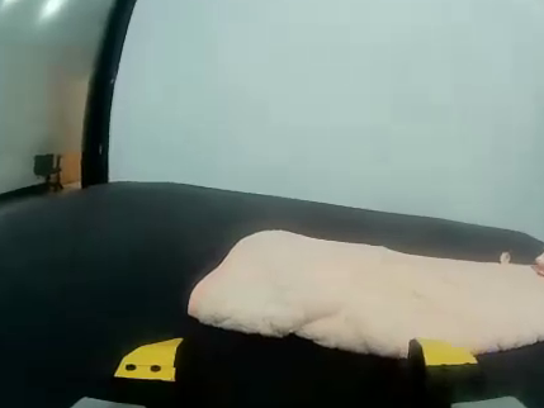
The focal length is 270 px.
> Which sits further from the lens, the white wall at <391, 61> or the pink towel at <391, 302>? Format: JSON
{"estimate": "white wall"}
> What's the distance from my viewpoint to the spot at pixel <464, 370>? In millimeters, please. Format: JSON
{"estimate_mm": 64}
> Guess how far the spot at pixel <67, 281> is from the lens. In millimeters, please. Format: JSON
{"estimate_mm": 151}
